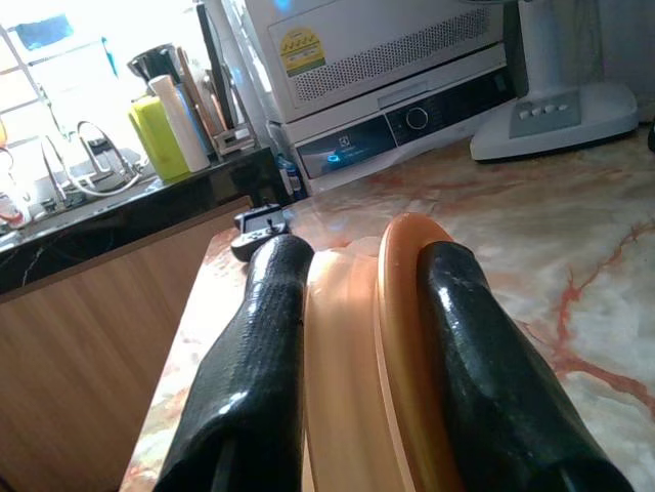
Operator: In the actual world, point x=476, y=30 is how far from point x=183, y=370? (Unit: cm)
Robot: 86.7 centimetres
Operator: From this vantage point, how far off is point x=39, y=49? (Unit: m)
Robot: 1.225 metres
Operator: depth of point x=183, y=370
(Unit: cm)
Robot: 41.4 centimetres
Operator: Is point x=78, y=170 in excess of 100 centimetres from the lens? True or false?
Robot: true
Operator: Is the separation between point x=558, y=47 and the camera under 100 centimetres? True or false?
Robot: true
